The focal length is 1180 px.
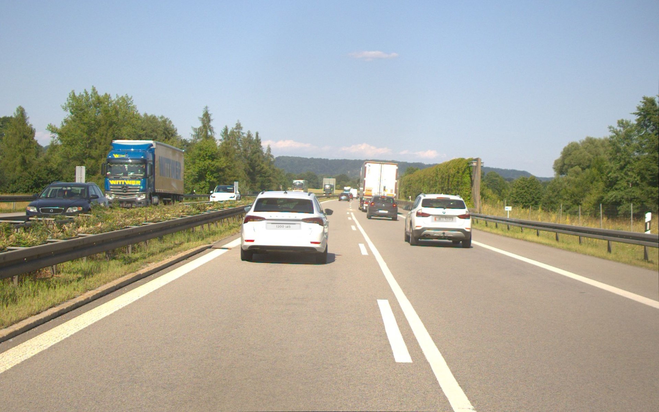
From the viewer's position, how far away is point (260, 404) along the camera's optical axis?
826cm

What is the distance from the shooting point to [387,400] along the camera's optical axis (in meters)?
8.49

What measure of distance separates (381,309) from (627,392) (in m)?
6.13

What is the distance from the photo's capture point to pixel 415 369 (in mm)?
9929

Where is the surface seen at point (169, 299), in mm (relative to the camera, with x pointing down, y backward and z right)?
(1280, -15525, -2082)

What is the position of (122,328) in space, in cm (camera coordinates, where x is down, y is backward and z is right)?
(132, -1236, -215)

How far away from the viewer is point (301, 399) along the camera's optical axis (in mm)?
8486

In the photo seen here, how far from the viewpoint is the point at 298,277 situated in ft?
64.8

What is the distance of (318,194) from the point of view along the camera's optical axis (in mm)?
22127

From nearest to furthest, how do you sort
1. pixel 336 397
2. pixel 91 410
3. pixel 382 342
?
pixel 91 410 < pixel 336 397 < pixel 382 342

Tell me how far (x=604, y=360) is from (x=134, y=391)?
442cm

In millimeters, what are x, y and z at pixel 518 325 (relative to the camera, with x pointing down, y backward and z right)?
(1402, -13439, 2184)

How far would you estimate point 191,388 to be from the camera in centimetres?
882

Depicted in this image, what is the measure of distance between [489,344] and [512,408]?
337cm

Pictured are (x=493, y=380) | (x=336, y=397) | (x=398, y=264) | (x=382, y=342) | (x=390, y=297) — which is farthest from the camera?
(x=398, y=264)

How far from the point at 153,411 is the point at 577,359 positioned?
4337 mm

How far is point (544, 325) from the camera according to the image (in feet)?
44.0

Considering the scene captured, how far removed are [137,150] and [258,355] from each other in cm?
5947

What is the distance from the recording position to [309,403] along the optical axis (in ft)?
27.2

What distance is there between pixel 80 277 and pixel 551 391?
9.30 meters

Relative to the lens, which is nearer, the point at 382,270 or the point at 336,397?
the point at 336,397

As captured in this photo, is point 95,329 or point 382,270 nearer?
point 95,329

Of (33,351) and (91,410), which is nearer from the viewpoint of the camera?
(91,410)
